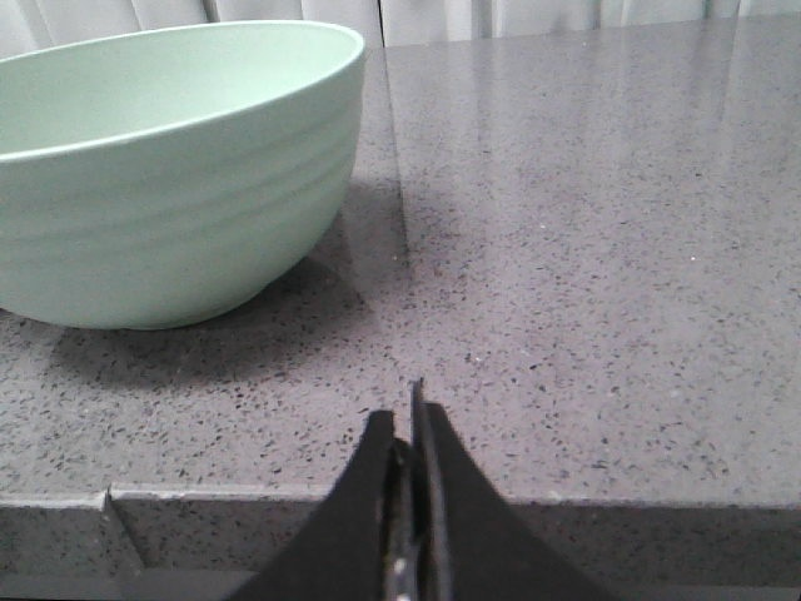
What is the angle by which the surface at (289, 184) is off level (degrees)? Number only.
74
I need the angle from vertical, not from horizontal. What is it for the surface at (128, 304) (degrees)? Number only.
30
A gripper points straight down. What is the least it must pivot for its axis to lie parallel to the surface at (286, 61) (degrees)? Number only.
13
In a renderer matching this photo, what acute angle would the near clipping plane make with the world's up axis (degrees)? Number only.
33
